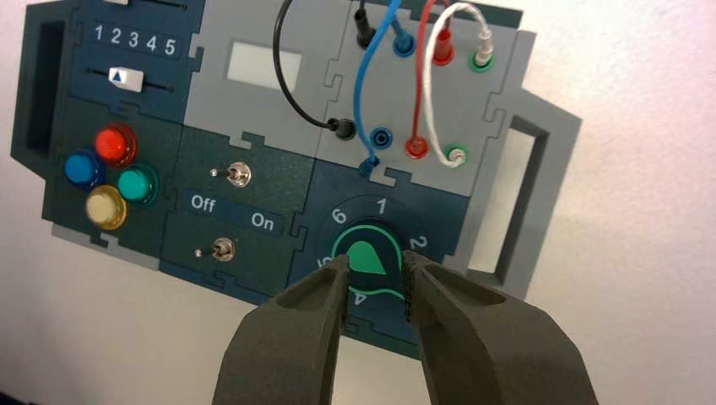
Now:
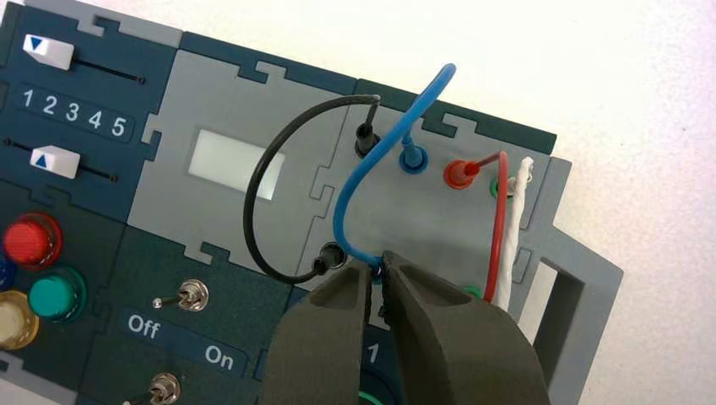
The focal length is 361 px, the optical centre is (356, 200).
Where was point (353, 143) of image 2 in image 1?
[355, 38]
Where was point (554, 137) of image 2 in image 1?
[521, 13]
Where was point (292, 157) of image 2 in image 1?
[307, 55]
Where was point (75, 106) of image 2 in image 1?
[135, 34]
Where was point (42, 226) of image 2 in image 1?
[121, 132]
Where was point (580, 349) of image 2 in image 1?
[547, 187]
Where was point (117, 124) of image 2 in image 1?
[169, 45]
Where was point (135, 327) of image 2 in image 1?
[197, 205]
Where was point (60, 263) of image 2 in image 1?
[136, 161]
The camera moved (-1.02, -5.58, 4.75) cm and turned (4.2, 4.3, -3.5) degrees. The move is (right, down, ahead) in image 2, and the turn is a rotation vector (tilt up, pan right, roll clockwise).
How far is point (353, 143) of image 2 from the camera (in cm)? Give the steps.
Match in image 1: (355, 38)
Lens distortion: small
Corrected for the turn = (355, 38) rotated by (-4.2, -4.3, 3.5) degrees = (337, 68)
Parallax in y = 68 - 143 = -75 px
Pixels from centre = 68 - 200 = -132 px
Depth = (focal length · move down - pixels from centre · move ahead) / parallax = (361 · (-5.58) - (-132) · 4.75) / (-75) = (-2014.38 - (-627)) / (-75) = -1387.38 / (-75) = 18.5 cm
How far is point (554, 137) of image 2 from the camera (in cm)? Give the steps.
Match in image 1: (521, 13)
Lens distortion: small
Corrected for the turn = (521, 13) rotated by (-4.2, -4.3, 3.5) degrees = (494, 59)
Parallax in y = 59 - 137 = -78 px
Pixels from centre = 59 - 200 = -141 px
Depth = (focal length · move down - pixels from centre · move ahead) / parallax = (361 · (-5.58) - (-141) · 4.75) / (-78) = (-2014.38 - (-669.75)) / (-78) = -1344.63 / (-78) = 17.2 cm
